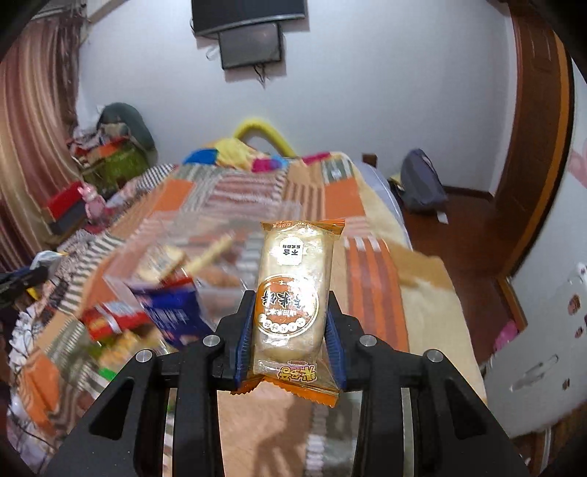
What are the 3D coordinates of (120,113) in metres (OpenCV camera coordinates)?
(-1.292, -1.013, 1.182)

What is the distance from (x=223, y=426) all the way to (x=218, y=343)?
16.4cm

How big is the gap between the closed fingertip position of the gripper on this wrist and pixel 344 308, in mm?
142

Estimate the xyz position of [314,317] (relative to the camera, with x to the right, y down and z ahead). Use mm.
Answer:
(12, 32, 95)

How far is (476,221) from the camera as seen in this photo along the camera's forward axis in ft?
4.21

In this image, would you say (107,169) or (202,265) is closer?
(202,265)

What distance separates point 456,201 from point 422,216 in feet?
1.74

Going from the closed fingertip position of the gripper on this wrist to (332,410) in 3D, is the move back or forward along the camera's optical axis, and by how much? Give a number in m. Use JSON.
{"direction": "forward", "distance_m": 0.035}

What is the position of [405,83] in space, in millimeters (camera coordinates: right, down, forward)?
(792, -1069, 1068)

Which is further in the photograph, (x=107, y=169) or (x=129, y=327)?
(x=107, y=169)

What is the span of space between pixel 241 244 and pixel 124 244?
1.352 feet

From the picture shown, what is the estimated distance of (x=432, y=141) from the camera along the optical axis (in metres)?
1.30

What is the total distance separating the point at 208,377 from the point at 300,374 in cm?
4.3

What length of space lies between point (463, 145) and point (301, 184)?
159.2 cm

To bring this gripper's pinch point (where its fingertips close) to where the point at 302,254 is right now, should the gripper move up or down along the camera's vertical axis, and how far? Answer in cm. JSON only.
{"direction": "up", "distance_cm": 3.1}

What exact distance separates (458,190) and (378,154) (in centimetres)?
85.0

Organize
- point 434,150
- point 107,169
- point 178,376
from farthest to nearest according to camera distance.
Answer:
point 434,150
point 107,169
point 178,376

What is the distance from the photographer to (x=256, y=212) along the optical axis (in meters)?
0.57

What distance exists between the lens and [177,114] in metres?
1.36

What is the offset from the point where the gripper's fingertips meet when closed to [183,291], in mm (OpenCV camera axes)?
(-87, 3, 42)

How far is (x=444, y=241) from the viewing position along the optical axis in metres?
1.16

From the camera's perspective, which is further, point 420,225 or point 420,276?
point 420,225

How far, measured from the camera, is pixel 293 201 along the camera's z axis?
610 mm

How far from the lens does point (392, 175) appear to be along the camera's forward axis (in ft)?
5.09

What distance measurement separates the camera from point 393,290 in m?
0.25

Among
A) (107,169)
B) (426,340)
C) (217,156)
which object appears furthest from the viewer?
(107,169)

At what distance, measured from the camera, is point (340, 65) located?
107.4cm
